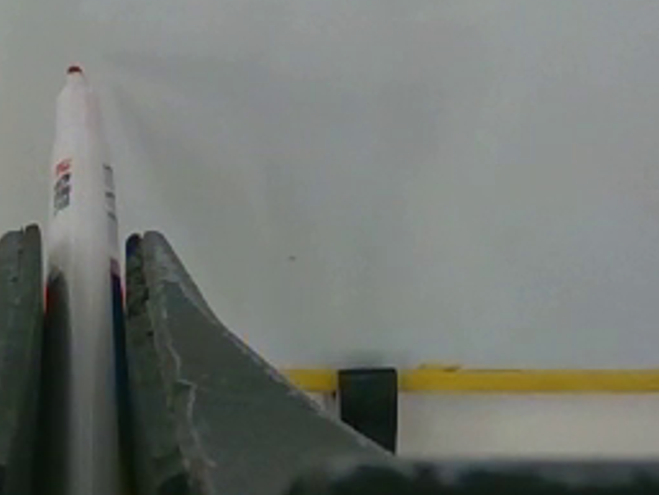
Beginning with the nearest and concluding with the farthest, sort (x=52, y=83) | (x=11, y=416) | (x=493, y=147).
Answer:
1. (x=11, y=416)
2. (x=52, y=83)
3. (x=493, y=147)

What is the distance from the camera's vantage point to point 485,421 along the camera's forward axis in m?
0.299

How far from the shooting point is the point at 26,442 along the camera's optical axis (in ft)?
0.307

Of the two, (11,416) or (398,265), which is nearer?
(11,416)

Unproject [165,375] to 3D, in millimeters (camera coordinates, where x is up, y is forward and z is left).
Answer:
(-11, 95, 14)

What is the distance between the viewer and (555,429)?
30.0 cm

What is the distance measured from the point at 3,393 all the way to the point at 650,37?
18.9cm

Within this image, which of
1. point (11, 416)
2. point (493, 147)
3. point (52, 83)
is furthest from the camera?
point (493, 147)

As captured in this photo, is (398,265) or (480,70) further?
(398,265)

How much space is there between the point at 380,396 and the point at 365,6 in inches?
3.66

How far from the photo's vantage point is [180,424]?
0.084 meters

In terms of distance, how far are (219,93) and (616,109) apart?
0.278 feet

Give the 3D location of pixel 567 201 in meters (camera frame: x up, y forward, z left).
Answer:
(0.011, 0.262, -0.051)

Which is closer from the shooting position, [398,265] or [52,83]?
[52,83]

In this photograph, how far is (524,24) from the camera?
0.239m

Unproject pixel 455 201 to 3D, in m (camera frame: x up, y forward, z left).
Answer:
(0.011, 0.258, -0.027)

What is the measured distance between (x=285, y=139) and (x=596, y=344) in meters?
0.092

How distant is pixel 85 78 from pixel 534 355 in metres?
0.127

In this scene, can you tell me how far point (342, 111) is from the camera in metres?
0.243

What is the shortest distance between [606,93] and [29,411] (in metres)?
0.181

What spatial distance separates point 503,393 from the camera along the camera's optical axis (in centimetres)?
28.8

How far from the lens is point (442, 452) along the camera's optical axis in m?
0.295

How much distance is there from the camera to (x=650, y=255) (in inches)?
10.69
